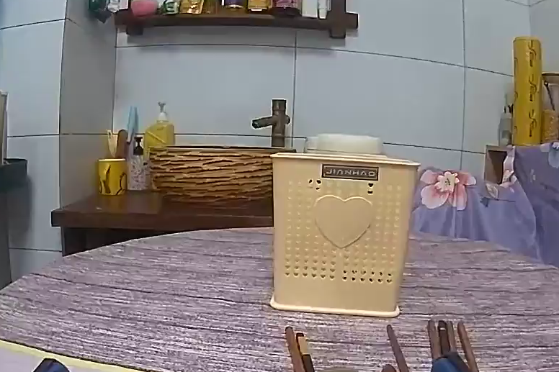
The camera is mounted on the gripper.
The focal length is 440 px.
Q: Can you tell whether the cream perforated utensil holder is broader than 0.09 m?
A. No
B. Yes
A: B
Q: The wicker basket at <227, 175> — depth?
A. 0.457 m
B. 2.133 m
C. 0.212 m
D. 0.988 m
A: D
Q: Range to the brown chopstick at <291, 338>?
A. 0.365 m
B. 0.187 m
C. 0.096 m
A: A
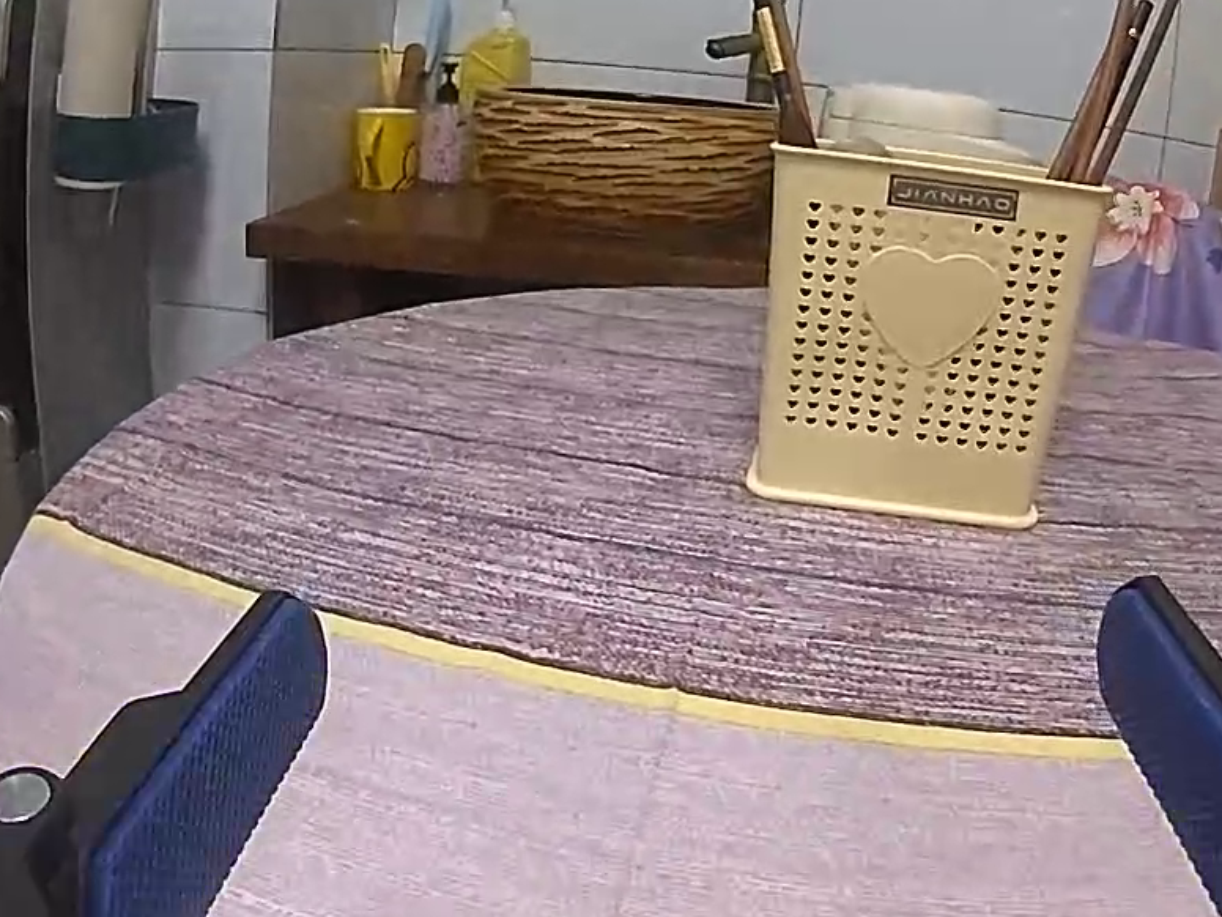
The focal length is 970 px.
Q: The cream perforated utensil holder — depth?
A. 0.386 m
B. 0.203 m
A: A
